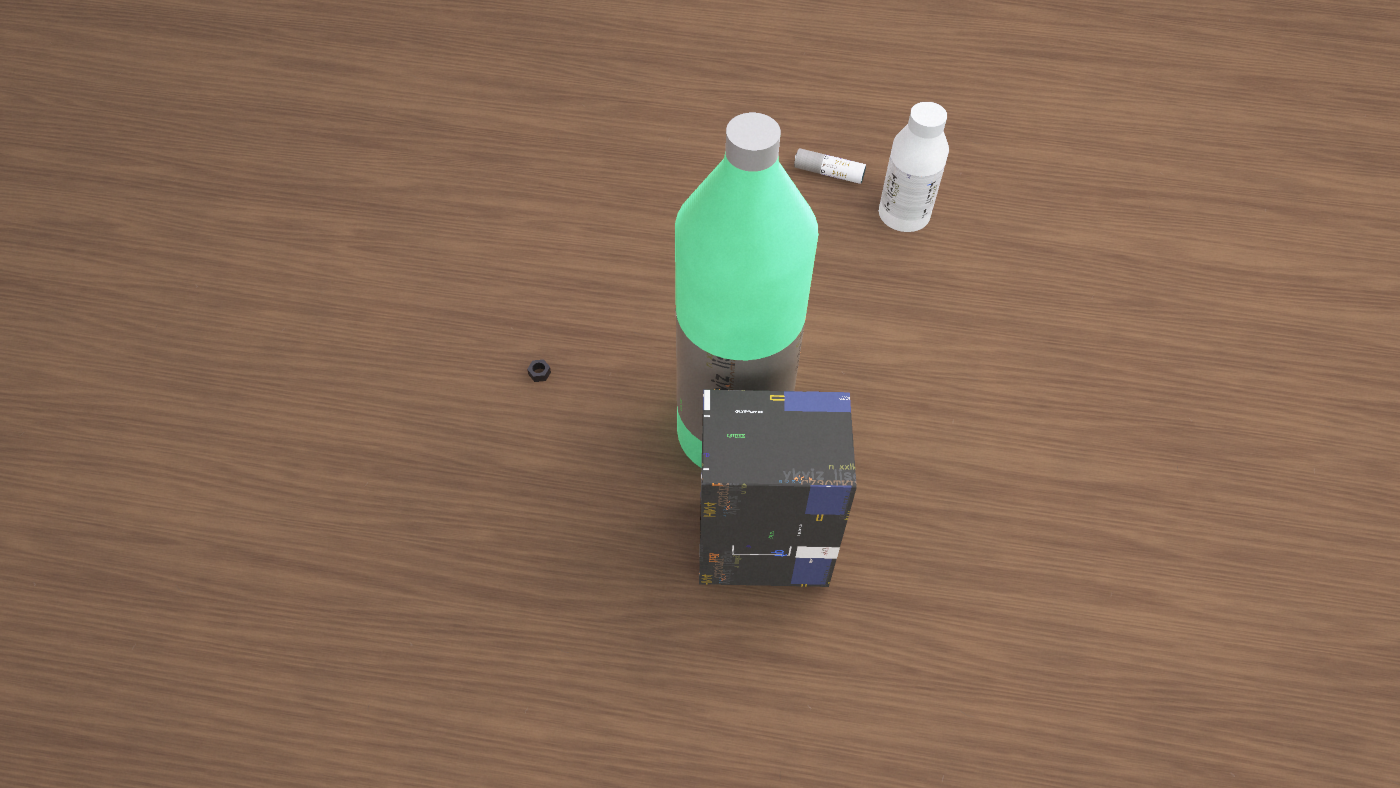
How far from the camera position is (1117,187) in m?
1.00

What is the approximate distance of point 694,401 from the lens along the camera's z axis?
2.472 feet

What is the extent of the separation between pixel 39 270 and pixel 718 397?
647 millimetres

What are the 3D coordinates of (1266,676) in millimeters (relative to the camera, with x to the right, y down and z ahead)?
(393, 196, 736)

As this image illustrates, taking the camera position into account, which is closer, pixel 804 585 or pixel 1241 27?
pixel 804 585

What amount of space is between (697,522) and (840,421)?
0.18 m

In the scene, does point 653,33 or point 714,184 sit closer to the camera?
point 714,184

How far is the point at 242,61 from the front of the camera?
1.08 metres

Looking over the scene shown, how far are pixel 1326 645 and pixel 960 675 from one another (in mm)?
263

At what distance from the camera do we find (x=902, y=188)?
92.1 cm

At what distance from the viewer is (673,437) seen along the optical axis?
83.8 centimetres

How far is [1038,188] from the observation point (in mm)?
994

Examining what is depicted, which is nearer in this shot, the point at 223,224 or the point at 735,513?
the point at 735,513

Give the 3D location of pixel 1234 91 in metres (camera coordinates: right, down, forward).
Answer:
(0.541, -0.306, 1.073)

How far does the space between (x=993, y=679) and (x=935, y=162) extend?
16.72 inches

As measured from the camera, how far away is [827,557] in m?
0.73

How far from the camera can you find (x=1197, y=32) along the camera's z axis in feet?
3.69
